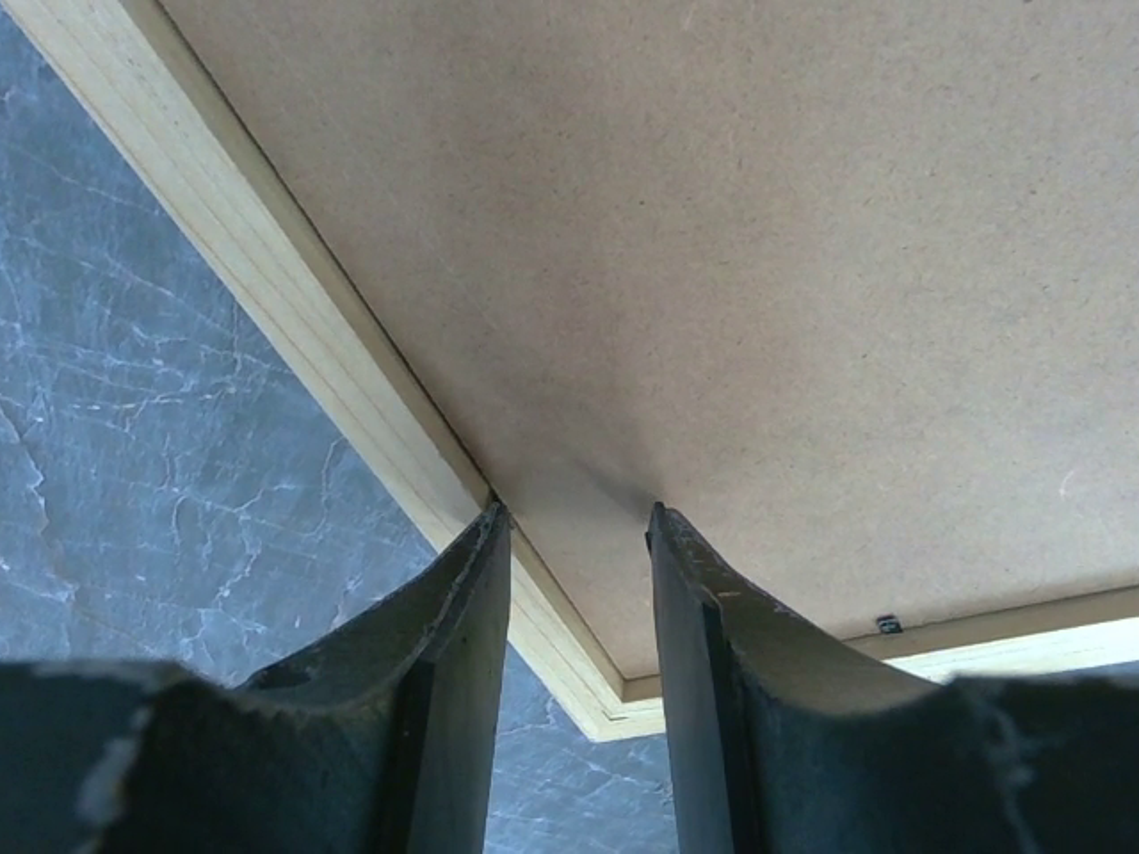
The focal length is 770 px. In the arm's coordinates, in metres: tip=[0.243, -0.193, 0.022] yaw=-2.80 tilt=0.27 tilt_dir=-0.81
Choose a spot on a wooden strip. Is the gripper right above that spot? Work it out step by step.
Wooden strip: at (114, 48)
Where the gripper would land: (584, 501)
Gap right in the picture ≈ -0.061 m
Gap up in the picture ≈ 0.084 m
Picture right, in the arm's axes = (cos(yaw), sin(yaw)) = (cos(-2.80), sin(-2.80)) = (-0.942, -0.335)
Picture up, in the arm's axes = (-sin(yaw), cos(yaw)) = (0.335, -0.942)
Move = gap right × picture right + gap up × picture up = -0.061 × (-0.942, -0.335) + 0.084 × (0.335, -0.942) = (0.086, -0.059) m
New position = tip + move = (0.243, -0.193) + (0.086, -0.059) = (0.329, -0.252) m
Length of the move = √(0.086² + (-0.059)²) = 0.104 m
Lined up (within 0.02 m)? 0.104 ≥ 0.02, so no
